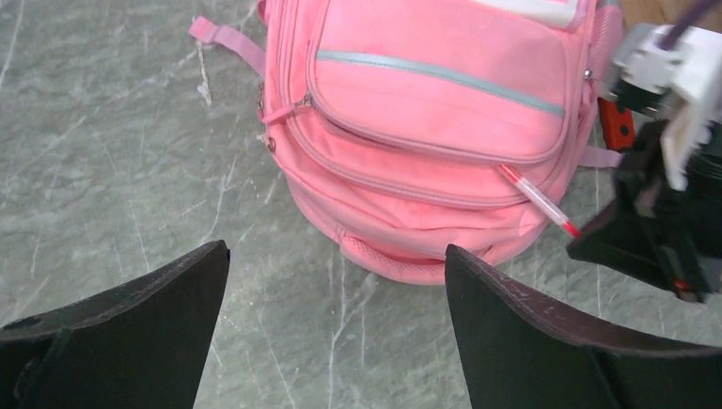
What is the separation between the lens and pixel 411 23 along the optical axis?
337 mm

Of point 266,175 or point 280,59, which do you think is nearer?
point 280,59

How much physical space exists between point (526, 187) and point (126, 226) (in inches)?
14.28

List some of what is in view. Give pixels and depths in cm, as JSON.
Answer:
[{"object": "bag", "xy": [444, 100], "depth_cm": 32.3}]

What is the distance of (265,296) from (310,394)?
0.100 m

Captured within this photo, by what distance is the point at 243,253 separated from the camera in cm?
39.0

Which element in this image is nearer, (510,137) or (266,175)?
(510,137)

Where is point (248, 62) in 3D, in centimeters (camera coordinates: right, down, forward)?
(-12.0, -15.1, 43.0)

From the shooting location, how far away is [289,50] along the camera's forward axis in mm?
326

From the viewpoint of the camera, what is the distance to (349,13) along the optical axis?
0.329 metres

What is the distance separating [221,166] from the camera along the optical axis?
0.404m

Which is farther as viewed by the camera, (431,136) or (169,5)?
(169,5)

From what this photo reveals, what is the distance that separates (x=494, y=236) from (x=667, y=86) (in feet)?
0.579

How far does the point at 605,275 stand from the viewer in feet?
1.480

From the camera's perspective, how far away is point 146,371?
0.292 ft

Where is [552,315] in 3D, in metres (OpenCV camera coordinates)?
(0.040, 0.023, 0.084)

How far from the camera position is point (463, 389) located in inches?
15.71

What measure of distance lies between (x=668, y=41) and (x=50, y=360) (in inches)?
10.23
